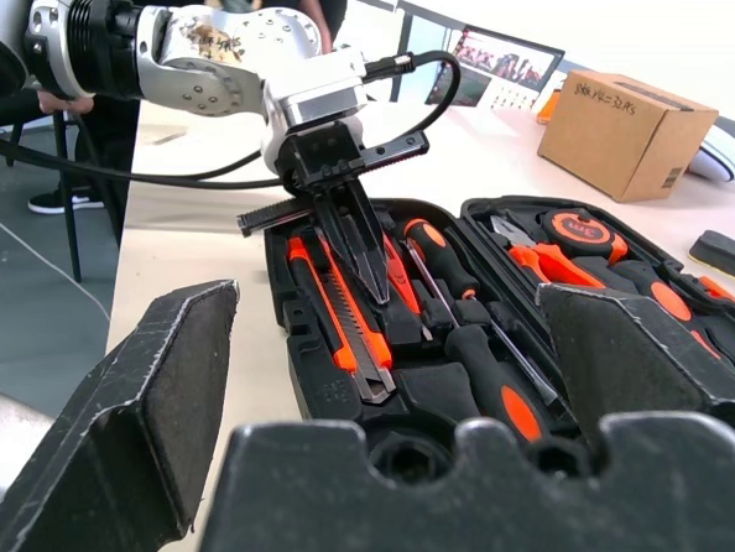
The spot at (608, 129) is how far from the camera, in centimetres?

52.0 cm.

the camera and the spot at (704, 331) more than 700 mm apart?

No.

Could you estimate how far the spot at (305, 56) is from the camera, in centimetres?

29.7 cm.

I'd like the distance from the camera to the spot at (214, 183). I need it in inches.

14.5 in.

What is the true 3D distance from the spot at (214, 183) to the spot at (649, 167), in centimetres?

43.8 cm.

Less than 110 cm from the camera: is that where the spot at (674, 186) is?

Yes.

